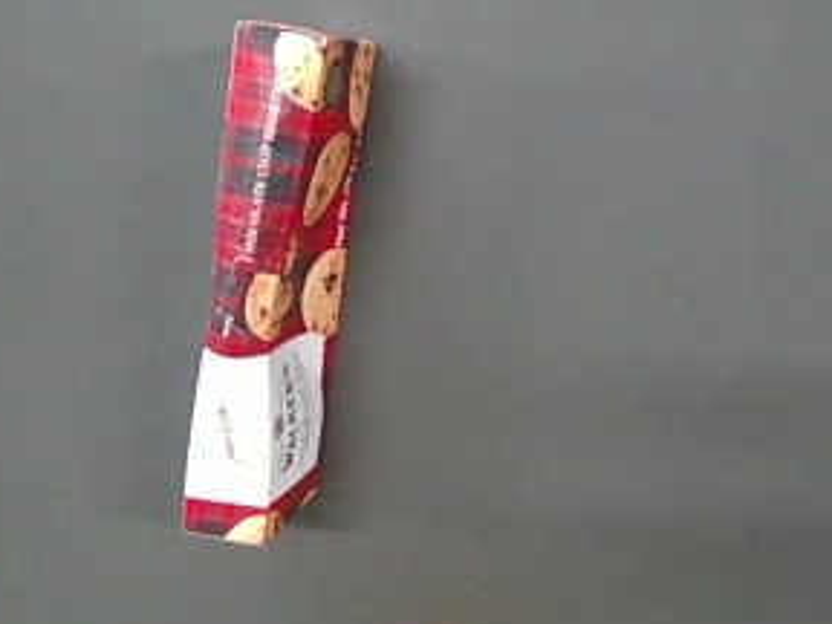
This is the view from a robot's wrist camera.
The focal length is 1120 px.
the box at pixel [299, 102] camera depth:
46.2 centimetres.
